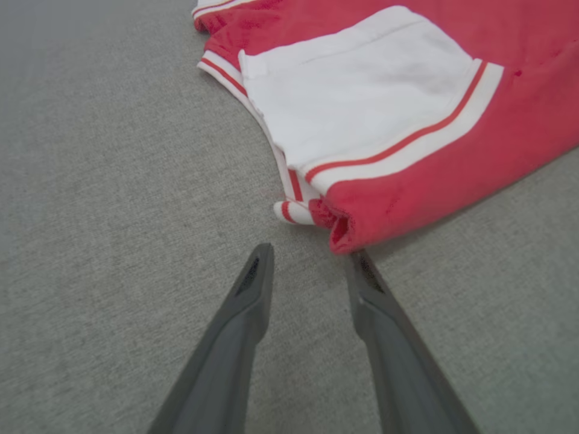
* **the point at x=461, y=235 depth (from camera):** 0.13 m.
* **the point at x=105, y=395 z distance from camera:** 0.11 m.
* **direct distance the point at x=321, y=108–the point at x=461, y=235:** 0.10 m.
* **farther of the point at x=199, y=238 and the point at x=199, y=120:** The point at x=199, y=120.
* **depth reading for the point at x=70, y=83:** 0.20 m.
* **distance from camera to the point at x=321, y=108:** 0.16 m.
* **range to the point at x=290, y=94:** 0.17 m.
